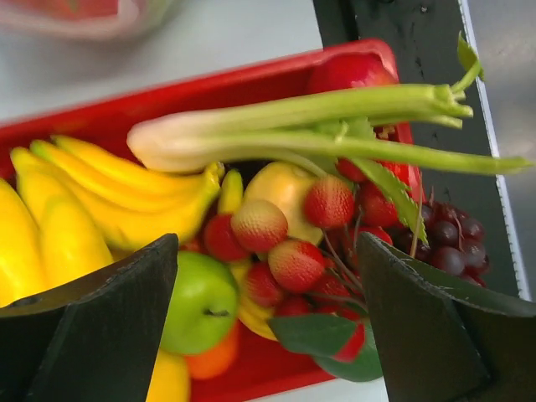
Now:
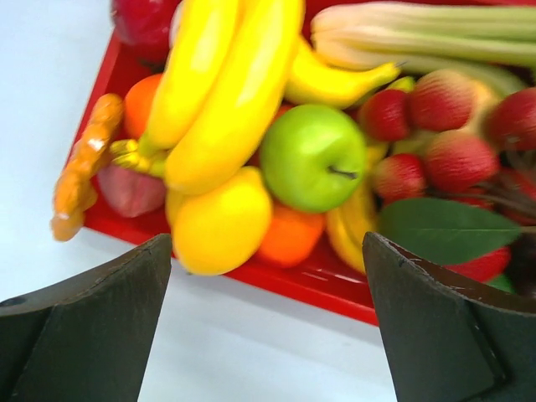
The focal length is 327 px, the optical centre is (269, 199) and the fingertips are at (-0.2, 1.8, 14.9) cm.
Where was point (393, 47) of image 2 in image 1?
[207, 151]
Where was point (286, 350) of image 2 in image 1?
out of view
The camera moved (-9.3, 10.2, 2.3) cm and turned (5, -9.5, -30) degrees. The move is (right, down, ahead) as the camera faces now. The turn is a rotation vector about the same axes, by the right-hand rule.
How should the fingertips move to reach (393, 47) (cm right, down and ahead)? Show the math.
In image 1: (207, 151)
Lens distortion: small
Without the rotation = (207, 151) rotated by (-5, 9.5, 30) degrees = (284, 169)
Shift in y = 169 − 47 = 122 px
Pixels from centre = 169 − 199 = -30 px
Depth = (focal length × move down − pixels from centre × move ahead) / shift = (327 × 10.2 − (-30) × 2.3) / 122 = (3335.4 − (-69)) / 122 = 3404.4 / 122 = 27.9 cm
Right of the camera ≈ 10.8 cm
Down from the camera ≈ -13.2 cm
From the fingertips = (right, down, depth) − fingertips = (10.8, -13.2, 27.9) − (-0.2, 1.8, 14.9) = (11.0, -15.0, 13.0) cm
Between the fingers? no
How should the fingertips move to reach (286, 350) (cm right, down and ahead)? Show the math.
In image 1: out of view, so can't triangulate
Depth by eye ≈ 32.8 cm
Right of the camera ≈ 1.8 cm
Down from the camera ≈ 15.4 cm
From the fingertips = (right, down, depth) − fingertips = (1.8, 15.4, 32.8) − (-0.2, 1.8, 14.9) = (2.0, 13.6, 17.9) cm
Between the fingers? no
